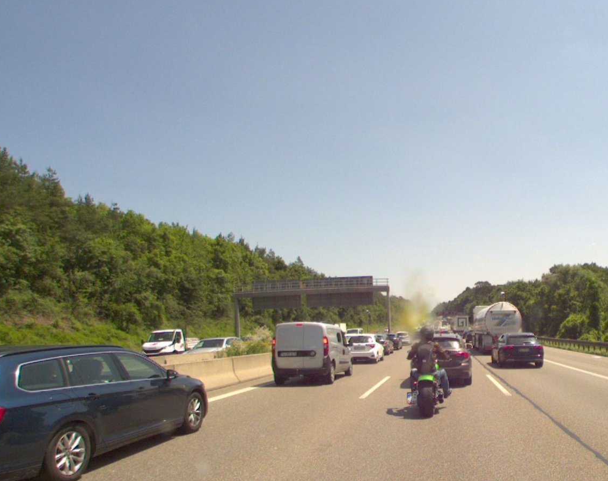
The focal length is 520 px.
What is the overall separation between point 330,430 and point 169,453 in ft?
7.56

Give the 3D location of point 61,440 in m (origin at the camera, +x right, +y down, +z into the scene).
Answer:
(-2.40, 2.07, 5.92)

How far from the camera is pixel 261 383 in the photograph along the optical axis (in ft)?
54.5

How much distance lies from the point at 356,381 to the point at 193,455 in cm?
995

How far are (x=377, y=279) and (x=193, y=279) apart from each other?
1007 inches

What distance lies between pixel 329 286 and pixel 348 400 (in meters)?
62.6

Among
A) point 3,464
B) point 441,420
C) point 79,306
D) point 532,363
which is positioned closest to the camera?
point 3,464

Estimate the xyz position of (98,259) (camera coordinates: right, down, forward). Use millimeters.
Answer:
(-20339, 2529, 62429)

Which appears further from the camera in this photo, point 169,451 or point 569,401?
point 569,401

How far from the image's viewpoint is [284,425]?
8.82 m

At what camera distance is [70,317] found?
5838 cm

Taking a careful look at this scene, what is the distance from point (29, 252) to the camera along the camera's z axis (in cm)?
5241

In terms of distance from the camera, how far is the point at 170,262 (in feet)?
245

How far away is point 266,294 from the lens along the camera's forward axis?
248 feet

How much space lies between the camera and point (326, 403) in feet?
36.8

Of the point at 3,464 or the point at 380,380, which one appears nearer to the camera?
the point at 3,464

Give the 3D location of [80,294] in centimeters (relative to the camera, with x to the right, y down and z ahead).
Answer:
(-2166, 591, 6070)

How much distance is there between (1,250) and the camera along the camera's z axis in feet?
159

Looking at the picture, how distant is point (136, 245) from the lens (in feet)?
233

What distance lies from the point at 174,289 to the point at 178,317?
3.67 metres

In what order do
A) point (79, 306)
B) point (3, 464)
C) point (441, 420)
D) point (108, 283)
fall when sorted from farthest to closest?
point (108, 283), point (79, 306), point (441, 420), point (3, 464)

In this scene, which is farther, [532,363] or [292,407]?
[532,363]

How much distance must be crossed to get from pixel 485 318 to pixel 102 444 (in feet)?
91.5
